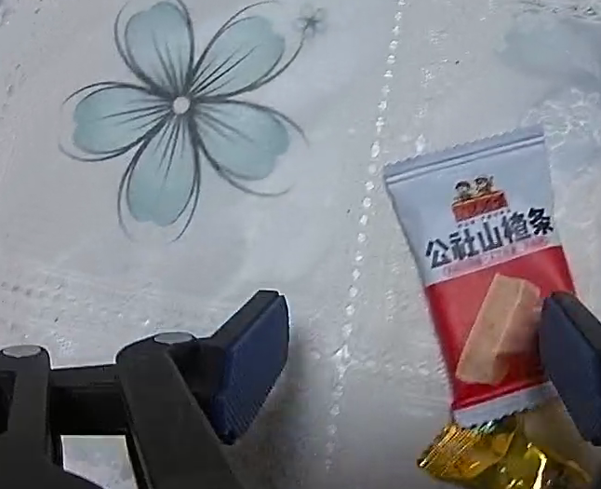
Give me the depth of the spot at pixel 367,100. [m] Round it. 0.21
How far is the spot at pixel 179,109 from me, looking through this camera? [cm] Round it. 21
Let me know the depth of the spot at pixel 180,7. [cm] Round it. 22
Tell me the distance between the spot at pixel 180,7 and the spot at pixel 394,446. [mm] 151
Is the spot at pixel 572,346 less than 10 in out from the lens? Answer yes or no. yes
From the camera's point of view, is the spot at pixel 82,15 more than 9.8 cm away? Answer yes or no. yes
